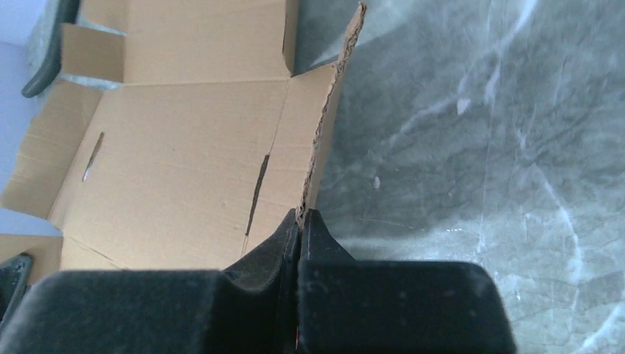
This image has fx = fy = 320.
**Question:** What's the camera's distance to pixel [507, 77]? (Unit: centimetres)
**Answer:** 17.3

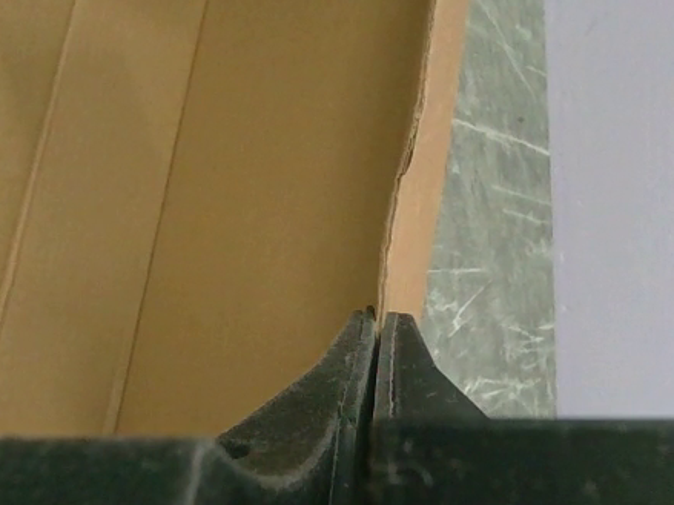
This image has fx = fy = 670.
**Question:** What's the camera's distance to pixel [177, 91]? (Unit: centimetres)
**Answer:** 33.9

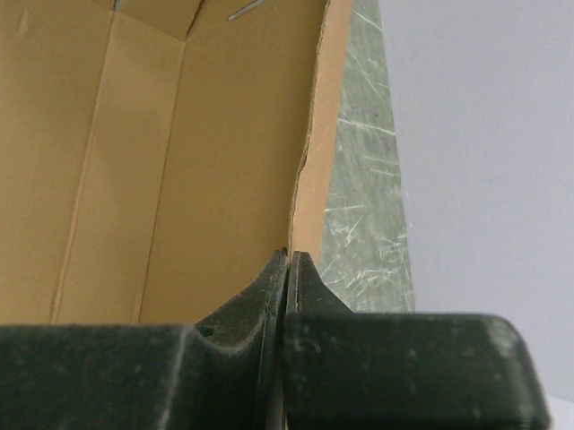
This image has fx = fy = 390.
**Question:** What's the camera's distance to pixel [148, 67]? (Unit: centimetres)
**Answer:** 32.3

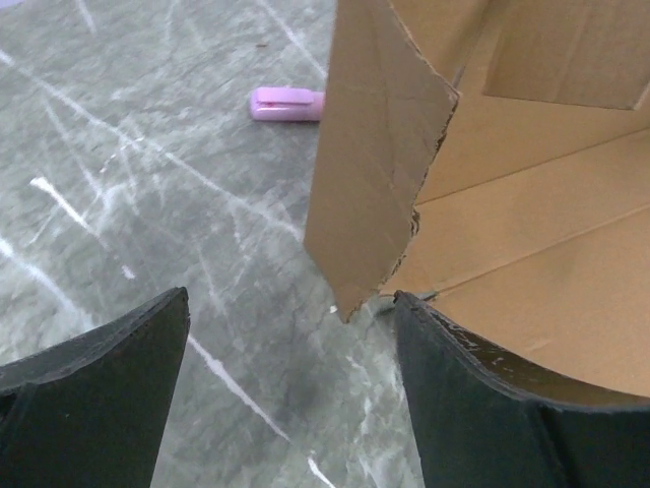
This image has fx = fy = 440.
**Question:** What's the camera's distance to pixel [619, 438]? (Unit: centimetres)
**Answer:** 4.8

